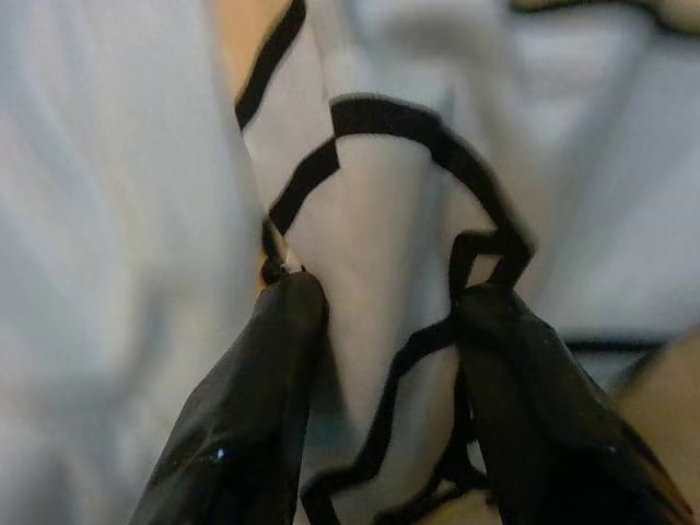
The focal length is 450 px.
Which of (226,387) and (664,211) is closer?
(226,387)

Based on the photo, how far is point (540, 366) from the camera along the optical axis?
0.222 feet

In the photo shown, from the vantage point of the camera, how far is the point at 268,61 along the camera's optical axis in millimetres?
93

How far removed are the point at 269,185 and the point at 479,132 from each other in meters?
0.05

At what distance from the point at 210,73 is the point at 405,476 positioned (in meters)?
0.10

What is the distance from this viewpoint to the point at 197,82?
0.349 ft

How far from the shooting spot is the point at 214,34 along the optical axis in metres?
0.10

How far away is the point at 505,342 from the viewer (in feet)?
0.24

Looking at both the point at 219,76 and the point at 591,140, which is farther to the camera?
the point at 219,76

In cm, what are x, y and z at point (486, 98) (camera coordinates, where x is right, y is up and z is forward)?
(2.4, 2.9, 8.0)

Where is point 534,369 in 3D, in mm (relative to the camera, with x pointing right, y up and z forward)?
(27, -16, 68)

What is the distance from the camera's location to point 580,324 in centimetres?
9.7

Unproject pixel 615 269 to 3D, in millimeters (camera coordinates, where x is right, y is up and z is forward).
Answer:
(55, -2, 94)

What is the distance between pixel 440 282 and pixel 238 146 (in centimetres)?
5.7

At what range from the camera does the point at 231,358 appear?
69 mm

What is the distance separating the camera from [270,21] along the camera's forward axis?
0.09 metres

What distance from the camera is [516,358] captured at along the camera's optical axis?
7.1 cm

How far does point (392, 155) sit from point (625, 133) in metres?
0.04

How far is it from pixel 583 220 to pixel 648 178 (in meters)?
0.01

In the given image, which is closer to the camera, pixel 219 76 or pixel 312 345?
pixel 312 345

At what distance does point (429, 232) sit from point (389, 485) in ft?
0.19
